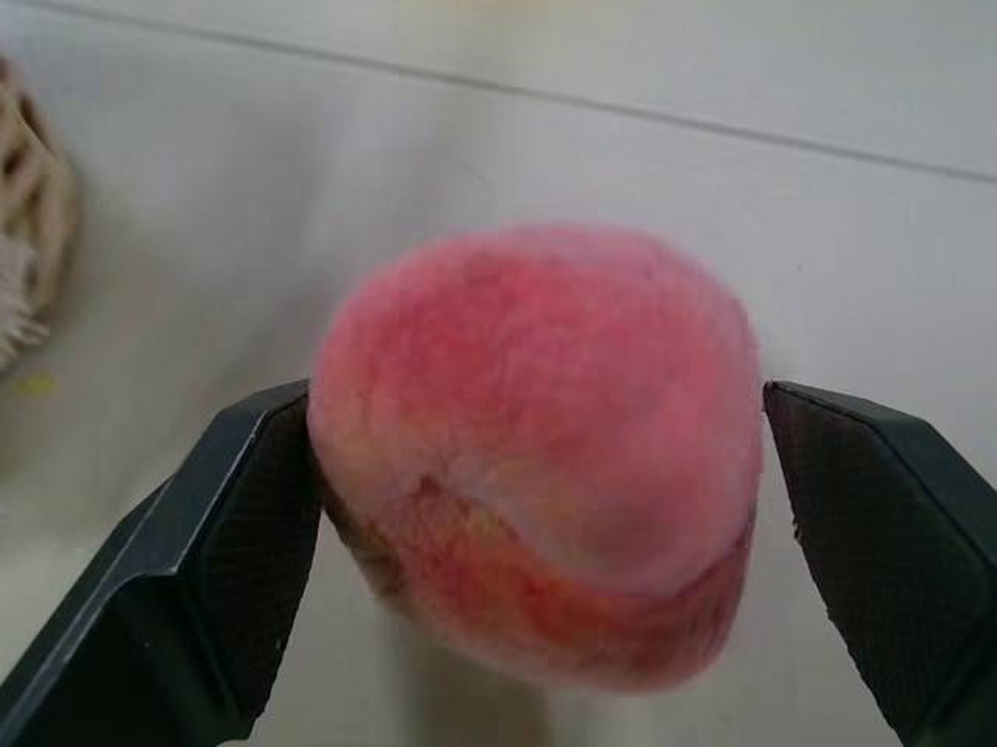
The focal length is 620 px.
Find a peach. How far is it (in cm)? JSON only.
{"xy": [536, 469], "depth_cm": 6.4}
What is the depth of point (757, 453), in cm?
7.7
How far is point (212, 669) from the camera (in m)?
0.062
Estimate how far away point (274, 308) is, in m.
0.143
